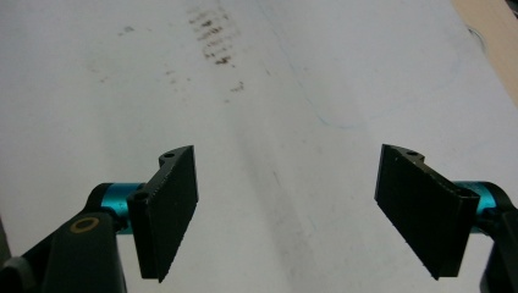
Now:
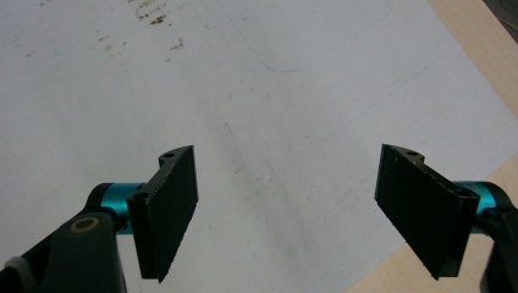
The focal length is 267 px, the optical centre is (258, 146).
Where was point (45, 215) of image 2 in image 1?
hidden
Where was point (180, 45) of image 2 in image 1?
[240, 88]
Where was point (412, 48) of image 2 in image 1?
[473, 119]
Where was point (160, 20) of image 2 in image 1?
[225, 60]
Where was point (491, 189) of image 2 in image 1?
on the gripper
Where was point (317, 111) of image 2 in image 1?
[366, 172]
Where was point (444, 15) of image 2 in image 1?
[511, 86]
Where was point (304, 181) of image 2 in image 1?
[344, 242]
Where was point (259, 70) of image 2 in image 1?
[314, 122]
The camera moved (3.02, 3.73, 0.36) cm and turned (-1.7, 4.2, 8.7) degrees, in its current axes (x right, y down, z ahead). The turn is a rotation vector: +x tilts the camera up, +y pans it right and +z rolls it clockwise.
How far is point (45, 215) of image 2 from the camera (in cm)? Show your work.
Same point in image 1: hidden, so can't triangulate
Depth ≈ 22.3 cm
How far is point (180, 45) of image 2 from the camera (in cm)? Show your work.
Same point in image 1: (240, 88)
Lens distortion: small
Without the rotation = (240, 88) rotated by (1.7, -4.2, -8.7) degrees = (211, 84)
Disparity in y = 84 - 45 = 39 px
Pixels from centre = 84 - 146 = -62 px
Depth = (focal length × move down - pixels from centre × move ahead) / disparity = (267 × 3.73 - (-62) × 0.36) / 39 = (995.91 - (-22.32)) / 39 = 1018.23 / 39 = 26.1 cm
